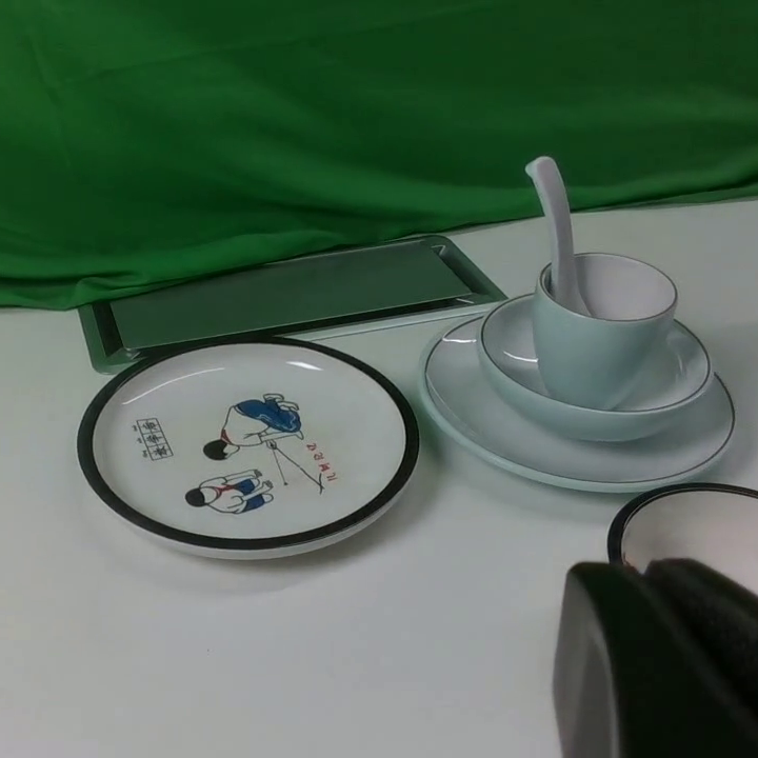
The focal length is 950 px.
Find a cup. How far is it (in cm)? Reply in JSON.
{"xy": [596, 345], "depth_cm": 51.8}
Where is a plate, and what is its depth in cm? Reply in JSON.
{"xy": [250, 440], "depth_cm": 55.3}
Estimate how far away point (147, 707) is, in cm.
41.4
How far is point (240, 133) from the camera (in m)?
0.68
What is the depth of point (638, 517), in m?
0.44
